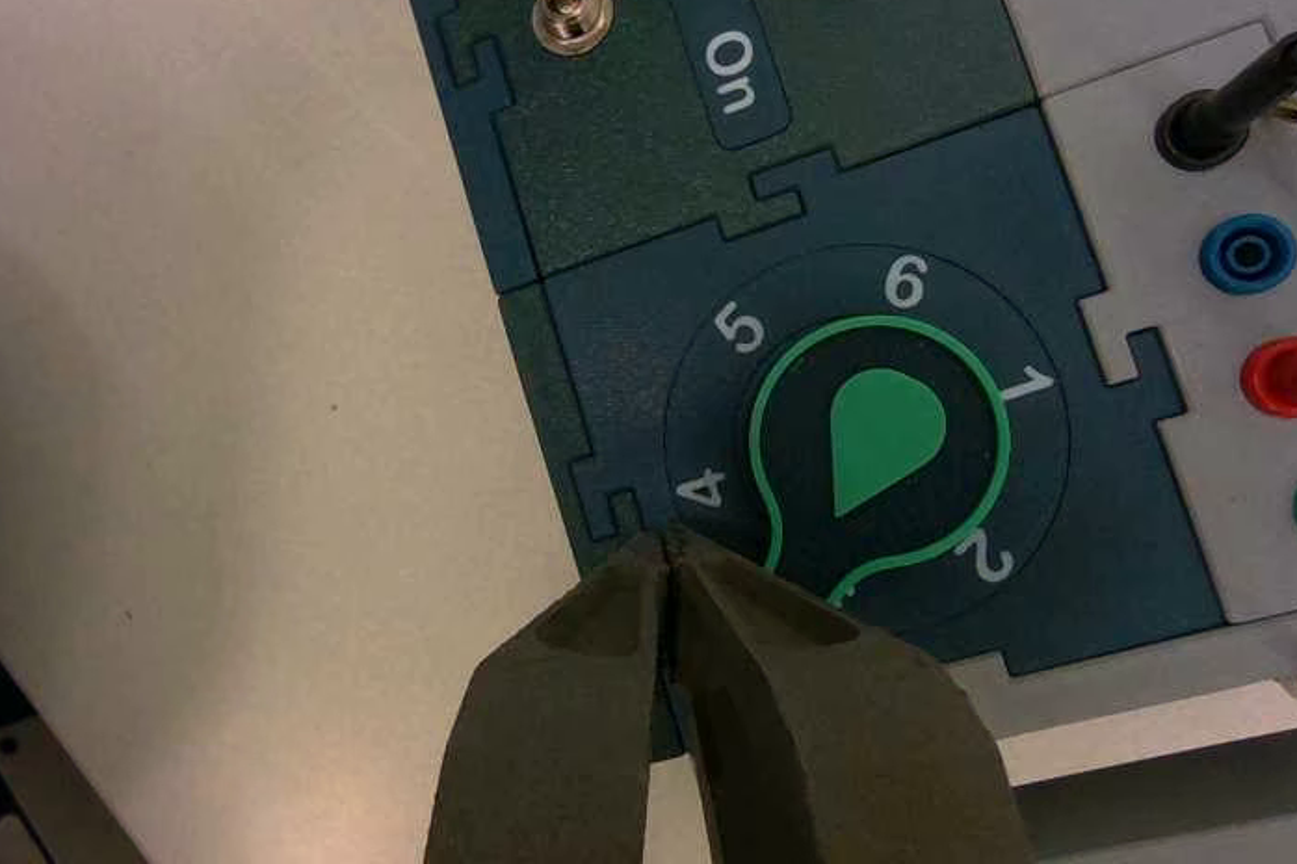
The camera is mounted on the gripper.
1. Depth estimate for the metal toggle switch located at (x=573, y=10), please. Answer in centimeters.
15.7 cm
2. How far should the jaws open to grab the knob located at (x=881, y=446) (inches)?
1.6 in
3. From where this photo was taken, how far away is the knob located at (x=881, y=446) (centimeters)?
12.7 cm
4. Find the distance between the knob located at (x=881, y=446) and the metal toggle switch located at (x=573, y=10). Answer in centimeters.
10.4 cm
